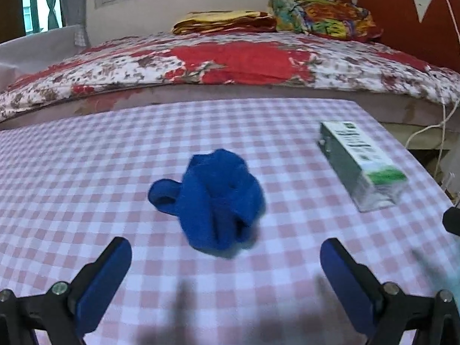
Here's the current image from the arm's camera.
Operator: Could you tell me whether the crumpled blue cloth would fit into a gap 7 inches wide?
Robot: Yep
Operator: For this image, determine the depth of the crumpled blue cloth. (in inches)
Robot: 6.7 inches
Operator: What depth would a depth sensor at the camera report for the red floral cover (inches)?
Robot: 17.5 inches
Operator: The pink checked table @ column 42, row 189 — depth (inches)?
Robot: 9.9 inches
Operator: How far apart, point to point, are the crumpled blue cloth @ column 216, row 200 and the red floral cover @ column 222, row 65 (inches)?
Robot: 14.6 inches
